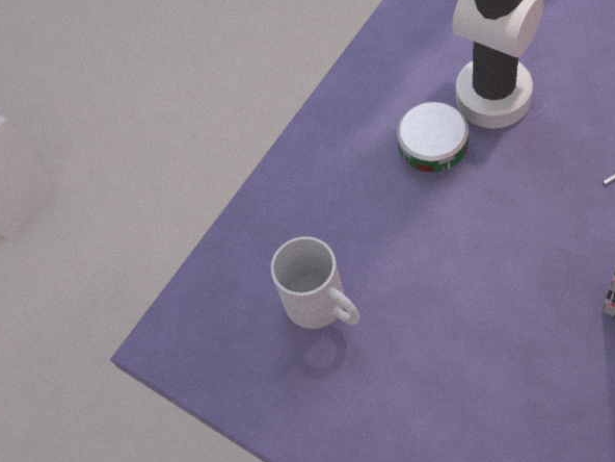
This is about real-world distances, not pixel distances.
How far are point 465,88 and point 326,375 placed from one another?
389 millimetres

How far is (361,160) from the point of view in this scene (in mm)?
1132

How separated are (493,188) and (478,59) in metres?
0.152

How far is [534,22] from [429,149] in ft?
0.609

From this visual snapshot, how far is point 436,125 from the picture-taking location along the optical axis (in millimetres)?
1098

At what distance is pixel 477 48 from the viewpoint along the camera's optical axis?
40.91 inches

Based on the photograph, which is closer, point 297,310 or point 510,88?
point 297,310

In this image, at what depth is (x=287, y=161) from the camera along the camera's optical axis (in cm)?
114.6

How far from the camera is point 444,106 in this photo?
1.110 meters

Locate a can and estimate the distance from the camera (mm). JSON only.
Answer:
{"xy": [432, 136], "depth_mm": 1092}

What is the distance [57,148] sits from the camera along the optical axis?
2327mm

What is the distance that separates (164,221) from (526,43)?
1.311m

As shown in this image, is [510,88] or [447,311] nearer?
[447,311]

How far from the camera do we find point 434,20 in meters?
1.221

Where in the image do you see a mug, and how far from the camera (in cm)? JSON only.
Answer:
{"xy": [305, 275], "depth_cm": 106.2}

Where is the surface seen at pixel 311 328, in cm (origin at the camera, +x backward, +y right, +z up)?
(-103.4, 0.4, -10.9)

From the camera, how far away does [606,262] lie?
1021 millimetres

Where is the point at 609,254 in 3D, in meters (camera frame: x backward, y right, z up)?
(-1.026, 0.337, -0.026)
